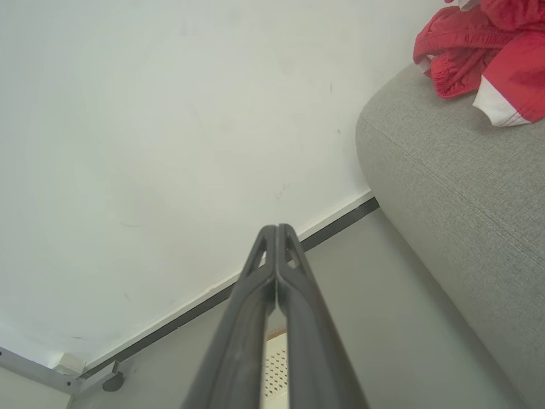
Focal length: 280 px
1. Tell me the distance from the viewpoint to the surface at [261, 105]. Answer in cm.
Around 57.7 cm.
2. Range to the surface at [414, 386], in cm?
It's roughly 43.1 cm from the lens.
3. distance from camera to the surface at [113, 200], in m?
Its depth is about 0.652 m.
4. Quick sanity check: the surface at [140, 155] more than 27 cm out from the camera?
Yes.
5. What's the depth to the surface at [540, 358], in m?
I'd estimate 0.186 m.
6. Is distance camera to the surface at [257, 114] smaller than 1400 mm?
Yes.
